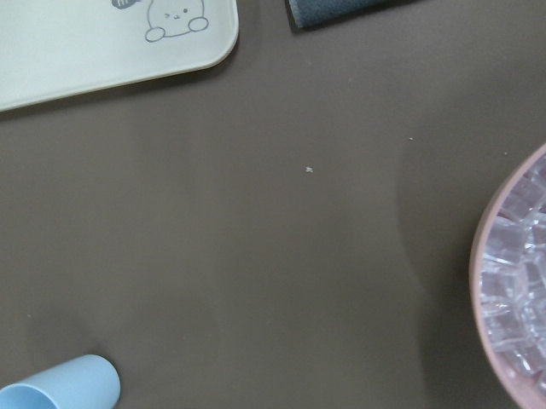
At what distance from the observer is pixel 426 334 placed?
314 mm

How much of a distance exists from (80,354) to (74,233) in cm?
12.1

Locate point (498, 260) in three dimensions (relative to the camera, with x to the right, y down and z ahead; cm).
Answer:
(14.2, 3.6, 24.9)

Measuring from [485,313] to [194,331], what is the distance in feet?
0.78

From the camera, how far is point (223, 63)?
337 millimetres

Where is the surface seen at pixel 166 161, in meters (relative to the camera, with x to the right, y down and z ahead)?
(-0.096, -0.038, 0.354)

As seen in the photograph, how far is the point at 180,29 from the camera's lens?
1.120 ft

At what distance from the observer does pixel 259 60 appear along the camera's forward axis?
33.0 centimetres

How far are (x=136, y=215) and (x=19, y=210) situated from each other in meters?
0.13

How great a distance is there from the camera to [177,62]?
0.34 metres

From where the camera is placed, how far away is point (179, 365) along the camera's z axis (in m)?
0.36

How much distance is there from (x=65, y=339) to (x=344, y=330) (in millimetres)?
274

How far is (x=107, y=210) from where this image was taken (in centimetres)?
37.1

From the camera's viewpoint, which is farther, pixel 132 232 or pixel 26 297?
pixel 26 297

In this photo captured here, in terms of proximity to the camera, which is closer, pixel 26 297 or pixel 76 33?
pixel 76 33

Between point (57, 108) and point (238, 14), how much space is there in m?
0.20

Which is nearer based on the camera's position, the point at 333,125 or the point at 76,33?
the point at 333,125

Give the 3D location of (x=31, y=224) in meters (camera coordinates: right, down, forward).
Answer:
(-0.241, 0.021, 0.391)

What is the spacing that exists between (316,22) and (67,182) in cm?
27.1

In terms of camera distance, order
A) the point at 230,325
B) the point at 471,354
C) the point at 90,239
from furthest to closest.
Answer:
the point at 90,239
the point at 230,325
the point at 471,354

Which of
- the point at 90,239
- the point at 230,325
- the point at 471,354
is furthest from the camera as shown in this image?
the point at 90,239

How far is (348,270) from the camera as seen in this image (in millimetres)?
325

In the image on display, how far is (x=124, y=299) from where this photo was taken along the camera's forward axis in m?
0.37
